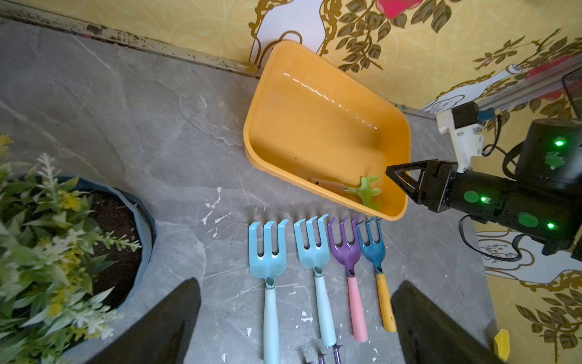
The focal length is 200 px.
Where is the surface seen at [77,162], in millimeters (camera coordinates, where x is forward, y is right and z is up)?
(273, -291, 18)

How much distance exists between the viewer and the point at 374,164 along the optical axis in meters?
0.495

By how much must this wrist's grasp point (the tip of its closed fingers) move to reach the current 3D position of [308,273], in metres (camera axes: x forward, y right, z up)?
(0.278, 0.029, -0.117)

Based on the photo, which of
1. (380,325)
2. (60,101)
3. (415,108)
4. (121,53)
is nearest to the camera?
(60,101)

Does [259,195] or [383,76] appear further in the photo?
[383,76]

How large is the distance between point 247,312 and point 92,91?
0.388m

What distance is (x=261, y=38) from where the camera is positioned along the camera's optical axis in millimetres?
378

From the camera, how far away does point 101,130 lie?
29.2cm

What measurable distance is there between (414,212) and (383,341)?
0.924 ft

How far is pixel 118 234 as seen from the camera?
20.3 cm

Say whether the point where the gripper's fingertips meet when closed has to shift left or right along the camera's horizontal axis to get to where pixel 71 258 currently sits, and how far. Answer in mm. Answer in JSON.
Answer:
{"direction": "left", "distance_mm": 145}

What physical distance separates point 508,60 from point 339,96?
0.416 meters

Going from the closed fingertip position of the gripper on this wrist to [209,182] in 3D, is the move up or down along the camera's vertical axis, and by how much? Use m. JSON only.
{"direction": "up", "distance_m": 0.042}

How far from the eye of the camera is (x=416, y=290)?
0.277 feet

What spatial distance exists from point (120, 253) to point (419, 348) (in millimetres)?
253

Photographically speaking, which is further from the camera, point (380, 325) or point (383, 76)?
point (383, 76)

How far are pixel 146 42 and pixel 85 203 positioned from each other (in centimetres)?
32.4

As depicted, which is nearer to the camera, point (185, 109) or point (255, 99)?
point (255, 99)

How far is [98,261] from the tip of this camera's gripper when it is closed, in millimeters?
156

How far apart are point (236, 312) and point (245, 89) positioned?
36.7 cm

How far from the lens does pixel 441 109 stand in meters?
0.674

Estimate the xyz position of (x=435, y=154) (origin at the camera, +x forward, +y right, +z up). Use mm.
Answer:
(619, 436, 61)

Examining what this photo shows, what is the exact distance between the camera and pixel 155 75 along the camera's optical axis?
0.337 metres

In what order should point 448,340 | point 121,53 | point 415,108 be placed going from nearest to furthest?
point 448,340 → point 121,53 → point 415,108

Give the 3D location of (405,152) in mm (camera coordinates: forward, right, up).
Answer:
(463, 257, 50)

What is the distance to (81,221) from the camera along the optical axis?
0.149m

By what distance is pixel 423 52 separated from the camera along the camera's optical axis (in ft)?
1.442
